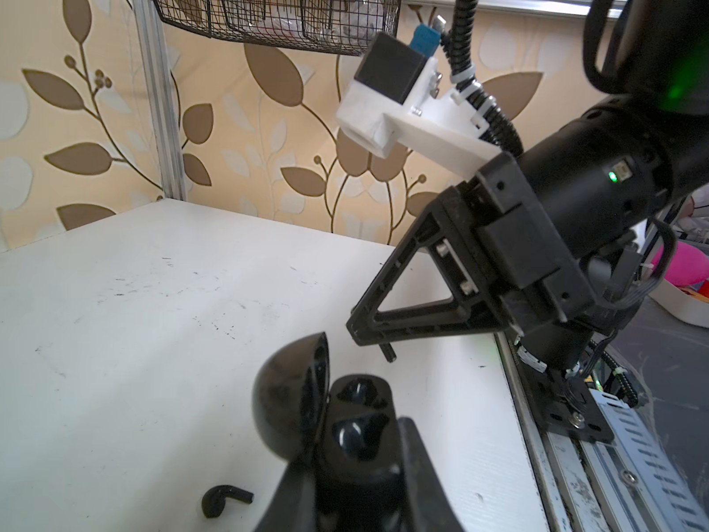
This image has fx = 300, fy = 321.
<question>Compute the depth of the spot at (673, 52) in camera coordinates. Report lengths in centimeters. Roughly is fine.</question>
<answer>9</answer>
<question>Check the photo: how much farther is the spot at (255, 87) than the spot at (652, 109) (centimeters)? Roughly is fine.</question>
<answer>50</answer>
<question>What's the distance from my viewpoint to the spot at (430, 503) (centimeters)? Roughly is fine.</question>
<answer>6</answer>
<question>What's the depth of the spot at (196, 157) in this frame (centimeters)? Roughly is fine.</question>
<answer>72</answer>
<question>From the camera's viewpoint, is the spot at (639, 417) closer in than the spot at (30, 246)? (yes/no)</question>
<answer>Yes.</answer>
<question>I need the actual distance from the spot at (196, 157) to the spot at (673, 52), not the on-screen one. Report lengths in centimeters. Roughly is fine.</question>
<answer>81</answer>
